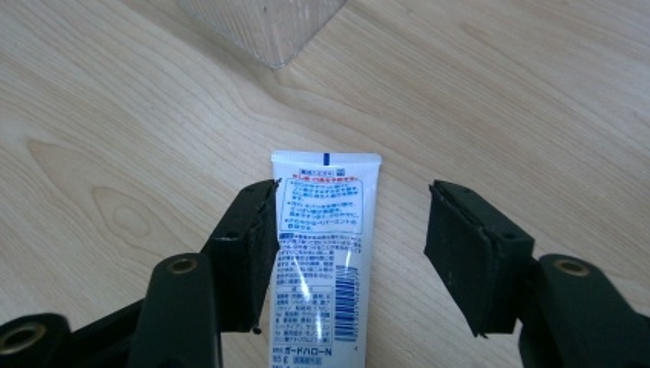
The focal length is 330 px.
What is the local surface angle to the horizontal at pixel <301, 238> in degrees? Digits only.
6
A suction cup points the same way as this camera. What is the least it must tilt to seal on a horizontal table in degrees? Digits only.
17
